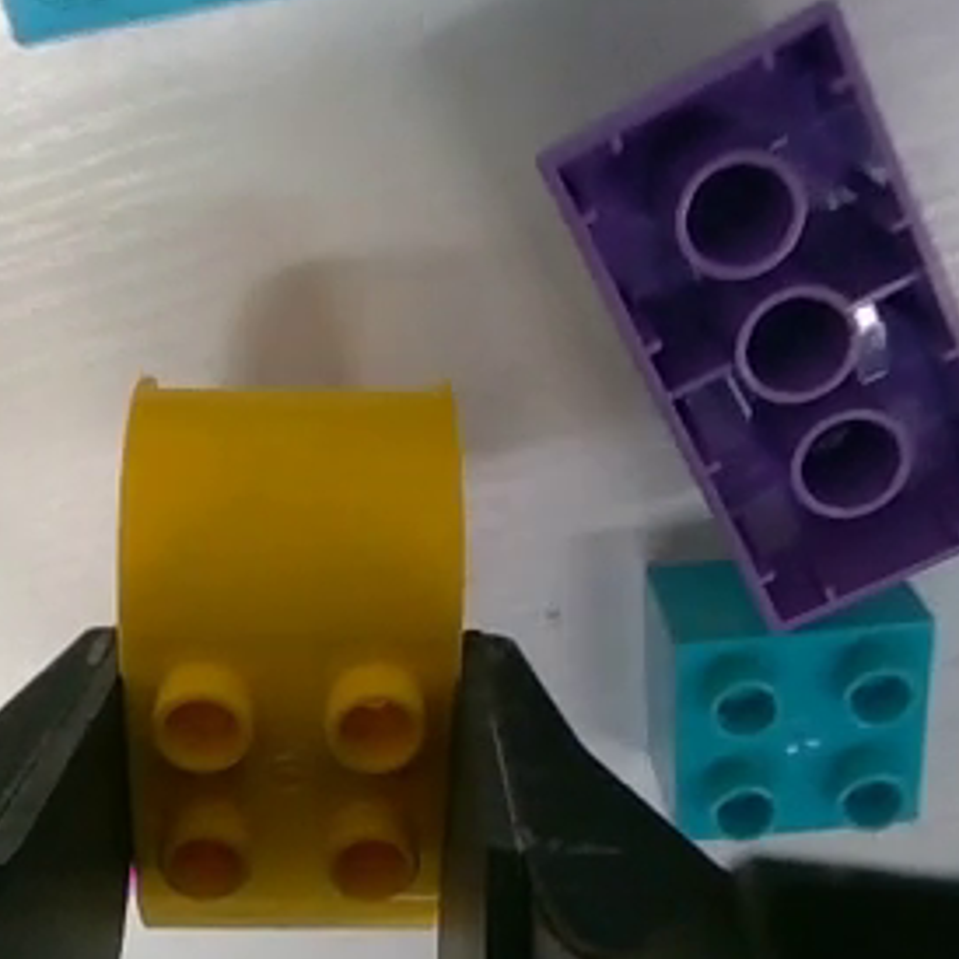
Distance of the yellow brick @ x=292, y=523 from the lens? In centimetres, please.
12.7 centimetres

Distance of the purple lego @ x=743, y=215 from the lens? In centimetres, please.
14.2 centimetres

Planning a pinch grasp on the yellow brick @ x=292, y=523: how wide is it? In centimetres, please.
3.2 centimetres

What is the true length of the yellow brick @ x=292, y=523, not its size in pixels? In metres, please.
0.053 metres

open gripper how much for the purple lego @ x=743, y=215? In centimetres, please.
3.0 centimetres

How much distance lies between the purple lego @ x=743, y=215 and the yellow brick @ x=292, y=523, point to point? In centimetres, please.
5.9 centimetres

